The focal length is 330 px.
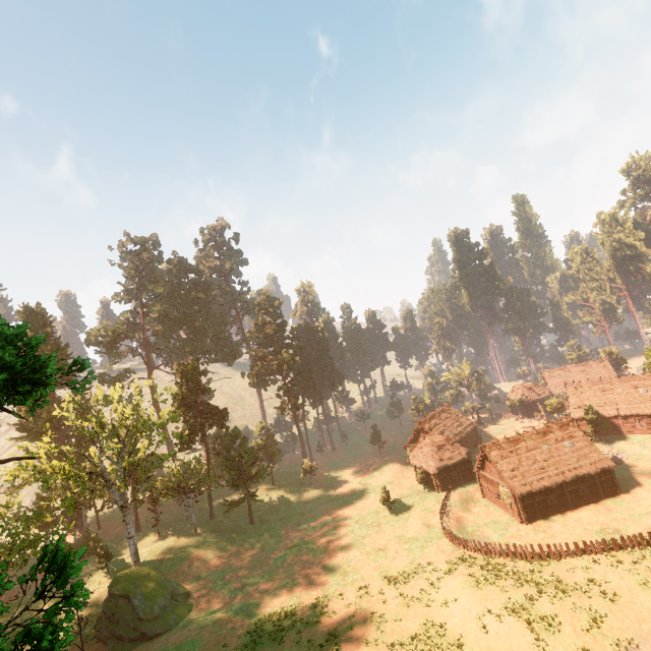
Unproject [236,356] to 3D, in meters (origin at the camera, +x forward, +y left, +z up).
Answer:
(71.69, 19.60, -6.83)

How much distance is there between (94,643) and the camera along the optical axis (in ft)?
92.2

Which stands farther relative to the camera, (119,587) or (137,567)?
(137,567)

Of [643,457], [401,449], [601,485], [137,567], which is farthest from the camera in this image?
[401,449]

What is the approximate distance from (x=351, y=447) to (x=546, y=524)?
45.9 metres

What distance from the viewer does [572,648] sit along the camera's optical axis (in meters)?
19.0

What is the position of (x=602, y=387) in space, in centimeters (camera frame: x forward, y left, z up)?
(5297, -4511, -1001)

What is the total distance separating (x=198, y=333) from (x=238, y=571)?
142 feet

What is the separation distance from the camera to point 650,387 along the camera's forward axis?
160ft

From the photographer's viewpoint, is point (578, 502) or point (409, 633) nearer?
point (409, 633)

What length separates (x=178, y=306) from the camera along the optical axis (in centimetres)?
6391

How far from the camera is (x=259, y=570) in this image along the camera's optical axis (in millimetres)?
37531

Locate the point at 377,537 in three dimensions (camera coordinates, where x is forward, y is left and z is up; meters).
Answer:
(38.31, -6.17, -24.96)

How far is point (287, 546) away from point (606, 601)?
106 ft

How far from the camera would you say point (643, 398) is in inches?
1907

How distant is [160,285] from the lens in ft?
216

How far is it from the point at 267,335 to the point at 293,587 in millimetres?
44604

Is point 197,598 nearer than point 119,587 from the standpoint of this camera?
No

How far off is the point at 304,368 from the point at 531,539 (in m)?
47.6

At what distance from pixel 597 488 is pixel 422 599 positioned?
25.5 m

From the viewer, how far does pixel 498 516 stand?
3856 centimetres

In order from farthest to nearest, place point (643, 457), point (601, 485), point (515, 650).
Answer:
point (643, 457) → point (601, 485) → point (515, 650)

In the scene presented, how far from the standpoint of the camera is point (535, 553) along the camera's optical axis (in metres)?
26.7
